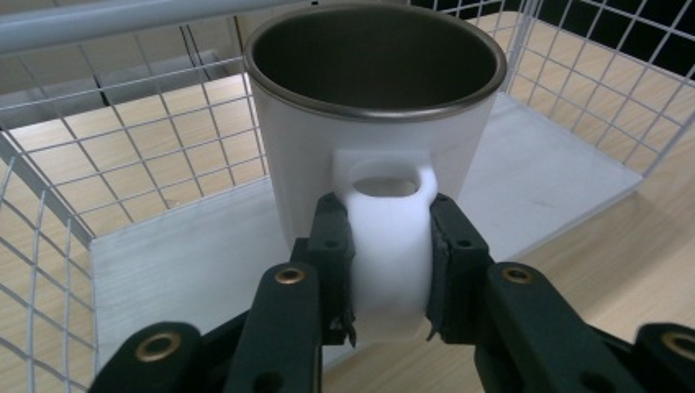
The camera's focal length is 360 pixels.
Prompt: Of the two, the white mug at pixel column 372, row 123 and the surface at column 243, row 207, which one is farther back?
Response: Looks like the surface at column 243, row 207.

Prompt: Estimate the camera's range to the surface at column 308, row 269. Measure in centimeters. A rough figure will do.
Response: The camera is 7 cm from the surface at column 308, row 269.

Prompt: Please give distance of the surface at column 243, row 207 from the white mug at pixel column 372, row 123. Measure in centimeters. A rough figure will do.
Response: Close to 19 cm.

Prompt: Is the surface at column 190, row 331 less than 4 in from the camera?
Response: Yep.

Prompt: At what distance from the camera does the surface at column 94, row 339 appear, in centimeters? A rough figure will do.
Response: It's roughly 20 cm from the lens.

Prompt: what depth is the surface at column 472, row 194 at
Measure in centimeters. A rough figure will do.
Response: Around 27 cm.

